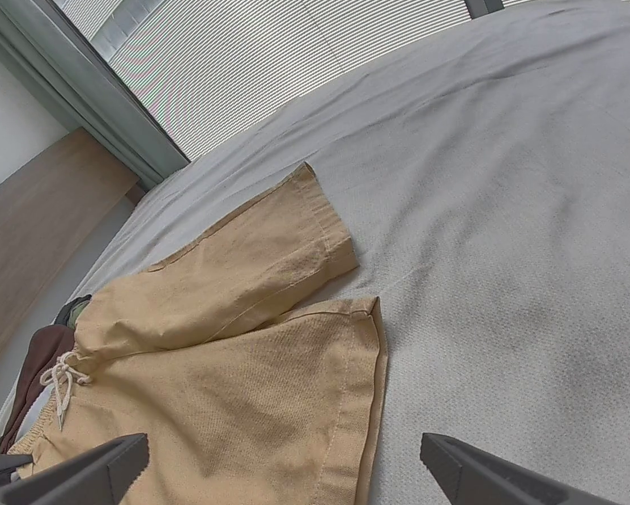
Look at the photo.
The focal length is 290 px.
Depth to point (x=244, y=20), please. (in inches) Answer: ~37.0 inches.
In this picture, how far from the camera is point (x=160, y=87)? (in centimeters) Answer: ~109.8 centimeters.
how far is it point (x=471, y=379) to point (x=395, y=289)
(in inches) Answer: ~3.1 inches.
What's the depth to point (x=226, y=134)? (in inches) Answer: ~48.7 inches.
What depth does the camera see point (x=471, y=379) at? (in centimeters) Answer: ~13.3 centimeters.
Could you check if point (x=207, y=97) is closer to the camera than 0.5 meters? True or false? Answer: False.
